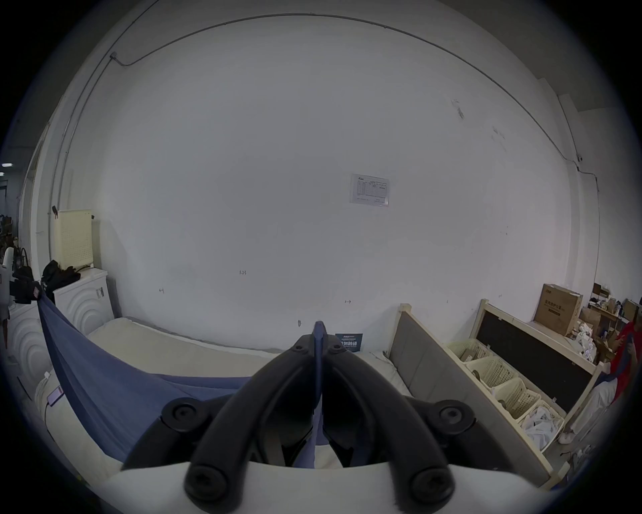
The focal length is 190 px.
The surface at column 428, row 335 is how far from the camera?

Approximately 733 millimeters.

Which one is closer to the lens, the surface at column 482, row 260 or the surface at column 241, row 180, in this image?

The surface at column 241, row 180.

closer to camera: the surface at column 188, row 328 or the surface at column 390, row 107?

The surface at column 390, row 107.

